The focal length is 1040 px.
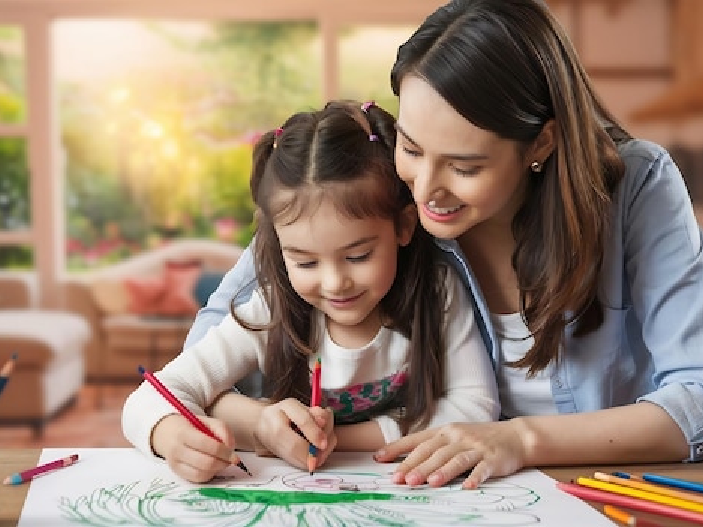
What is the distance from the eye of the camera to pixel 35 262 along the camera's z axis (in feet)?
21.3

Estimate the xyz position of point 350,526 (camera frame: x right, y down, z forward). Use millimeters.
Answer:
(-1, 232, 918)

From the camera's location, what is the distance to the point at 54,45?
22.4 feet

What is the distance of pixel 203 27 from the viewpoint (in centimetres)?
706

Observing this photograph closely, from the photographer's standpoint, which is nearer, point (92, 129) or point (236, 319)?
point (236, 319)

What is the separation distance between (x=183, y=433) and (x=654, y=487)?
1.55 feet

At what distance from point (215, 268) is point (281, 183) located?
5130 millimetres

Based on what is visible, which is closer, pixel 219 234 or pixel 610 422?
pixel 610 422

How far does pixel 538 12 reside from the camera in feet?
3.92

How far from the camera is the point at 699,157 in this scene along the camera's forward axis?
6.28 metres

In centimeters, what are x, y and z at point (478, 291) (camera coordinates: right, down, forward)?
(16, 4, 132)

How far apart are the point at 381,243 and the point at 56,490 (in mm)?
465

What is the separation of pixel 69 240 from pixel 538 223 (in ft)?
19.9

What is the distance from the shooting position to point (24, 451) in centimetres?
117

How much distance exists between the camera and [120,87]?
698 cm

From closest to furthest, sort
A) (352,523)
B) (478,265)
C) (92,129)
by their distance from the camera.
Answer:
1. (352,523)
2. (478,265)
3. (92,129)

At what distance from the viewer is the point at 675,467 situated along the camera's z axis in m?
1.15

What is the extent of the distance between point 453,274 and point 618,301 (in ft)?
0.67

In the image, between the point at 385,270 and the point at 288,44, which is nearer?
the point at 385,270

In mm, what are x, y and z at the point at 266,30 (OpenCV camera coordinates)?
(-580, -1582, 7053)

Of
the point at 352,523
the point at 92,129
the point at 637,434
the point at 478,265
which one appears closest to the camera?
the point at 352,523

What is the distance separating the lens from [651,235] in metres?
1.26

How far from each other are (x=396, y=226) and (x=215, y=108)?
5921mm
